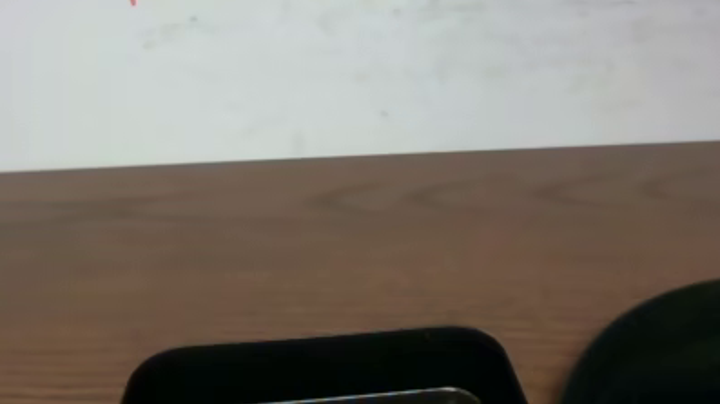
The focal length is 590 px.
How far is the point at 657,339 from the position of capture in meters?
0.337

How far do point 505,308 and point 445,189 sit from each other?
0.178 meters

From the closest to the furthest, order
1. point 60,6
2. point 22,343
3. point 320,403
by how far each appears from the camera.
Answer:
1. point 320,403
2. point 22,343
3. point 60,6

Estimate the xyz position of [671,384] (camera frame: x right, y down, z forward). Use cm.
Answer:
(16.5, 9.8, 31.1)

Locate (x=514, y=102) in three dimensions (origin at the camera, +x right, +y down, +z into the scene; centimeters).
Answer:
(15.0, -9.6, 59.3)

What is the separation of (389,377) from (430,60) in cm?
34.8

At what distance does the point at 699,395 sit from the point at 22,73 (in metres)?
0.615

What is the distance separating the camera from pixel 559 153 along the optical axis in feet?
1.982

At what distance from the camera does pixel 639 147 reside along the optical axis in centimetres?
61.0

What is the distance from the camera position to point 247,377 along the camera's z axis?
1.007 feet

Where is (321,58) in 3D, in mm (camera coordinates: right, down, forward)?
(-37, -135, 570)

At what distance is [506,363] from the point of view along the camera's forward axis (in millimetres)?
282

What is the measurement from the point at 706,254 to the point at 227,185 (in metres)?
0.407

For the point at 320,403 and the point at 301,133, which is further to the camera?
the point at 301,133

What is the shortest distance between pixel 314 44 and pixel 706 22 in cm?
35.9

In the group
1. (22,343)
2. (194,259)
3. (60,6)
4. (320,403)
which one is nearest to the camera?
(320,403)

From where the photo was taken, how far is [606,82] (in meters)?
0.586

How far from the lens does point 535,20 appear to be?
55.8 centimetres

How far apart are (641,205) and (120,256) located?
16.96 inches

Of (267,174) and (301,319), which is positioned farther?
(267,174)

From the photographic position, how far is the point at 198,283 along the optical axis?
42.4cm

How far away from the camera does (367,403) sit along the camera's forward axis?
313 millimetres

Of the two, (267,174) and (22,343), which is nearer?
(22,343)
